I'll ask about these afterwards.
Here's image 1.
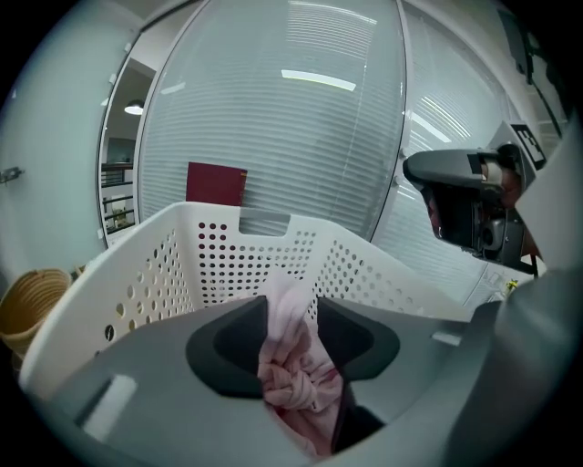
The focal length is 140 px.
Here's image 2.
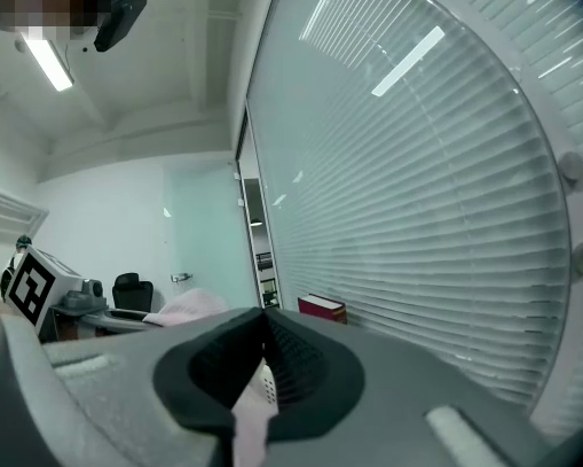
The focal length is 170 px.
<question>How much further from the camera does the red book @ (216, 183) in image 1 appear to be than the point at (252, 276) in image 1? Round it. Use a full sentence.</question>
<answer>From the viewpoint, the red book @ (216, 183) in image 1 is farther than the point at (252, 276) in image 1 by approximately 12cm.</answer>
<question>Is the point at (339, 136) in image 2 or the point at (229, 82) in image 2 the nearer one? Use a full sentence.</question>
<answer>Of the point at (339, 136) in image 2 and the point at (229, 82) in image 2, the shallower in depth is the point at (339, 136) in image 2.</answer>
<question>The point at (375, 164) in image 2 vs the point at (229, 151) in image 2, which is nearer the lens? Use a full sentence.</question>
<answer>Looking at the point at (375, 164) in image 2 and the point at (229, 151) in image 2, what sits nearer the lens is the point at (375, 164) in image 2.</answer>
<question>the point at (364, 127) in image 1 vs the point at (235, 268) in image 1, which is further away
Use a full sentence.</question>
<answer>For the point at (364, 127) in image 1 versus the point at (235, 268) in image 1, the deeper object is the point at (364, 127) in image 1.</answer>
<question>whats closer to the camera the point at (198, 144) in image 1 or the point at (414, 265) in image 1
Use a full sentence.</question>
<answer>Out of the point at (198, 144) in image 1 and the point at (414, 265) in image 1, closest to the camera is the point at (198, 144) in image 1.</answer>
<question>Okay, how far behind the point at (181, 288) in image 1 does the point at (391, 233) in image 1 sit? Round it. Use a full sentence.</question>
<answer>With the point at (181, 288) in image 1 set to zero depth, the point at (391, 233) in image 1 sits at 31cm.</answer>
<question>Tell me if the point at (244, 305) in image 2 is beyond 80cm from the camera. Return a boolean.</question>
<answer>True</answer>
